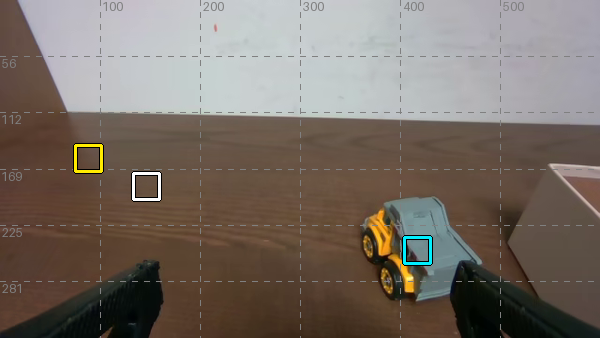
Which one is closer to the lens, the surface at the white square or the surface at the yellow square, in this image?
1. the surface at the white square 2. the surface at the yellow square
1
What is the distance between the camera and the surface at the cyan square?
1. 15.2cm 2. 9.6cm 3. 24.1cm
3
